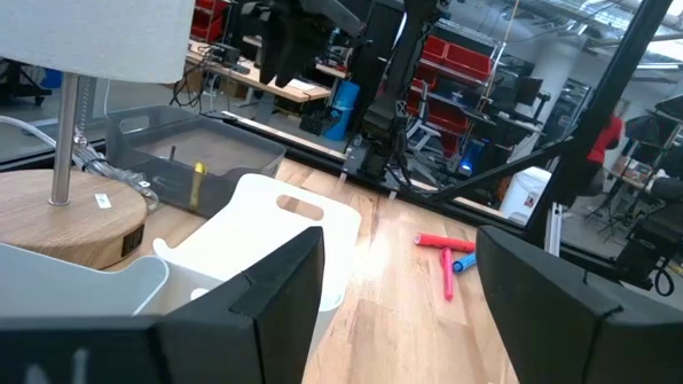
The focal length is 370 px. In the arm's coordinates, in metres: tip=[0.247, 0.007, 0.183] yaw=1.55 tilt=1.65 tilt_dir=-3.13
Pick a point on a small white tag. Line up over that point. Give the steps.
Small white tag: at (102, 201)
Spot straight below the gripper: below the picture
Error right in the picture: about -0.230 m
Error up in the picture: about 0.238 m
Picture right, in the arm's axes = (cos(yaw), sin(yaw)) = (cos(1.55), sin(1.55)) = (0.021, 1.000)
Picture up, in the arm's axes = (-sin(yaw), cos(yaw)) = (-1.000, 0.021)
Move = error right * picture right + error up * picture up = -0.230 * (0.021, 1.000) + 0.238 * (-1.000, 0.021) = (-0.243, -0.225) m
Target = tip + move = (0.247, 0.007) + (-0.243, -0.225) = (0.004, -0.218) m
Distance to move = sqrt((-0.243)^2 + (-0.225)^2) = 0.331 m
Lined up to begin with (within 0.02 m)? 0.331 >= 0.02, so no
